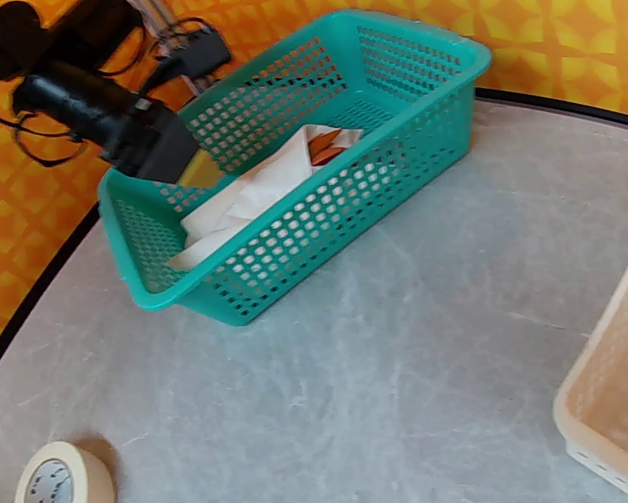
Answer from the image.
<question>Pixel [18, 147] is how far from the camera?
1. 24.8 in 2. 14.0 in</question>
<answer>1.</answer>
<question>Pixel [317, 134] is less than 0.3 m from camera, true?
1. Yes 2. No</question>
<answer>2.</answer>
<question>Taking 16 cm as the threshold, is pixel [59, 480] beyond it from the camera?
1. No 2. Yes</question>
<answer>2.</answer>
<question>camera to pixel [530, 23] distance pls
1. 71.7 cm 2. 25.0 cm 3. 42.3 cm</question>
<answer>3.</answer>
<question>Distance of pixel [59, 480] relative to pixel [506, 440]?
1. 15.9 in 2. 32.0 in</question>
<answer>1.</answer>
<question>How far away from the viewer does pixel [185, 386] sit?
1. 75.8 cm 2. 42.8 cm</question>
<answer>2.</answer>
